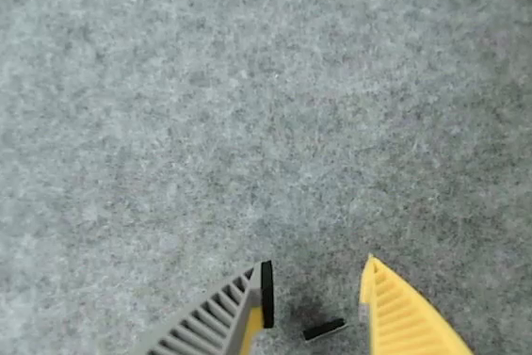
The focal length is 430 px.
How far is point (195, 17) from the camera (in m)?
0.145
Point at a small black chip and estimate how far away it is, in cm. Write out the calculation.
Location: (324, 330)
Endpoints: (304, 336), (345, 322)
Span in the image = sqrt((345 - 304)^2 + (336 - 322)^2) = 43 px
True span ≈ 1.3 cm
Distance = focal length * true span / span in the image = 430 * 1.3 / 43 = 13.0 cm
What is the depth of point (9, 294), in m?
0.140
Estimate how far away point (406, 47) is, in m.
0.139
